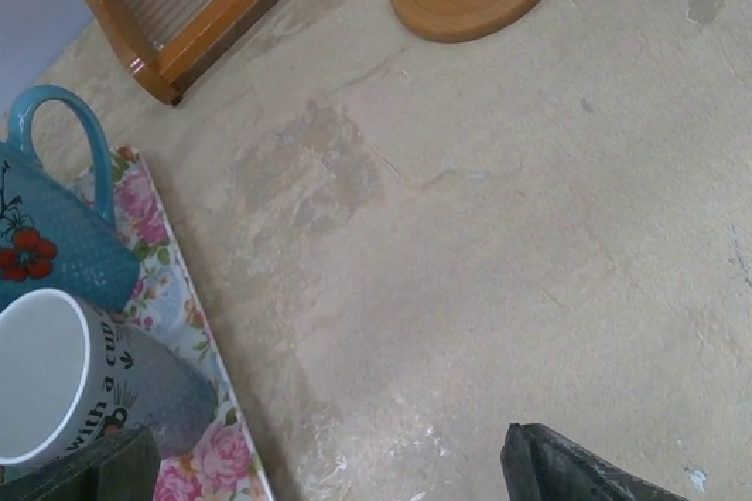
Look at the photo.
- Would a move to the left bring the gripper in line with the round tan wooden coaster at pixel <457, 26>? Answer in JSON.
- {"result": false}
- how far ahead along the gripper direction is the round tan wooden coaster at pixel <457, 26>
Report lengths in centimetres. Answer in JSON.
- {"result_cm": 22.4}
